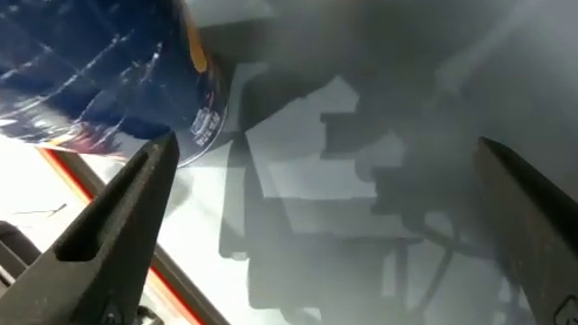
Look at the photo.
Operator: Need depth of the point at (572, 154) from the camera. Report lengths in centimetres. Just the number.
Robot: 21.5
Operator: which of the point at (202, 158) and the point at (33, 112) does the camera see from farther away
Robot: point at (202, 158)
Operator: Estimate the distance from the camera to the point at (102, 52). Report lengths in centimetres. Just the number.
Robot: 7.6
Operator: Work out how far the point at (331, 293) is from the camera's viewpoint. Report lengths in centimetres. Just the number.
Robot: 19.6
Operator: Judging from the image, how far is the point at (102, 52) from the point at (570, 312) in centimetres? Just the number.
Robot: 10.8
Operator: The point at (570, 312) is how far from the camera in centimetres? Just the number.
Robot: 7.7
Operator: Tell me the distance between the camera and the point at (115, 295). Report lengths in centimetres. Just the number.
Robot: 8.2
